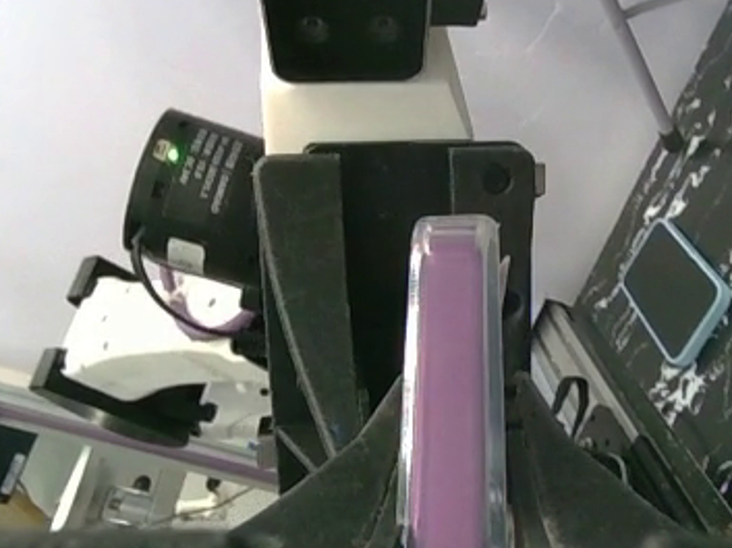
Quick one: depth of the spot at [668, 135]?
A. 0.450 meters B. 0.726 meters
B.
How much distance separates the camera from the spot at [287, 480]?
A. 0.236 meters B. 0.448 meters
A.
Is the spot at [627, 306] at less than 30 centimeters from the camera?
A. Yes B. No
B.
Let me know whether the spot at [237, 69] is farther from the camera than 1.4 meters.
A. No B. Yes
A.
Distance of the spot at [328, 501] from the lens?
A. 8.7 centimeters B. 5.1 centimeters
A.
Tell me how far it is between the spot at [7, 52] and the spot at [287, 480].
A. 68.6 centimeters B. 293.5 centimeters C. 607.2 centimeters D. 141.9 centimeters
A.
